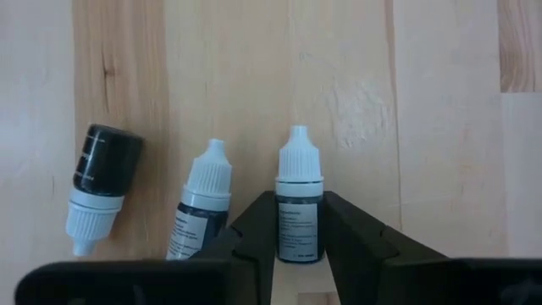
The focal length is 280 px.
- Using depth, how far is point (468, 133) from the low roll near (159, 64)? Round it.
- I can't see the low roll here.
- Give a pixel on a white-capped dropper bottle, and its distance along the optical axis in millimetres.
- (298, 210), 93 millimetres
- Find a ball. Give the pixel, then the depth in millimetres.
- I don't see a ball.
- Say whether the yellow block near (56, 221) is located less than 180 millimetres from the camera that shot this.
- I'd need a view that shows the yellow block, and this one doesn't.
